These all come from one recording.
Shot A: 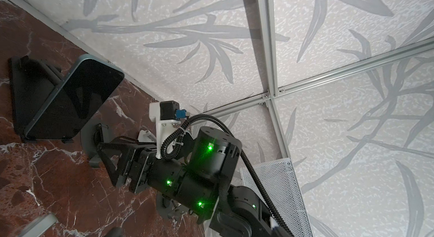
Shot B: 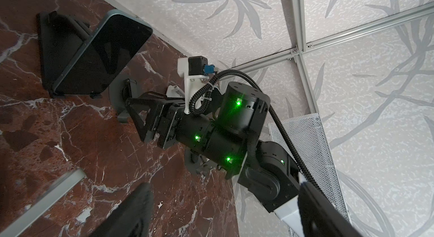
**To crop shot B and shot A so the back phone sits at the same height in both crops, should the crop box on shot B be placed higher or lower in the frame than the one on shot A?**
higher

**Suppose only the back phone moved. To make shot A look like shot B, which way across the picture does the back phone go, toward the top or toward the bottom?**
toward the top

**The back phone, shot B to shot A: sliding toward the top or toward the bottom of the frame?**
toward the bottom

